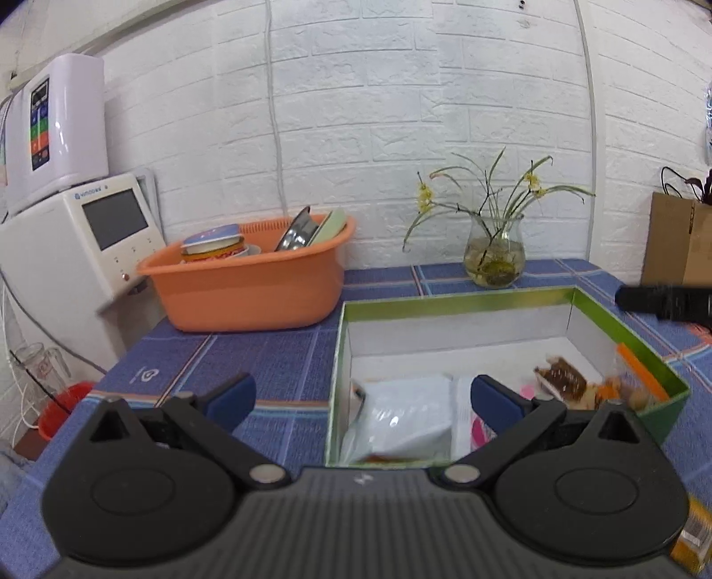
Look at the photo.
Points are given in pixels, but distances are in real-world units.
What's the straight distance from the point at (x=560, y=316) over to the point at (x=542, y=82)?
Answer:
49.4 cm.
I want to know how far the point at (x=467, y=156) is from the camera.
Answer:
57.6 cm.
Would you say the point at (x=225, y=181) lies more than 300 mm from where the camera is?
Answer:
Yes.
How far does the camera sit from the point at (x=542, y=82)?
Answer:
50.0 cm.
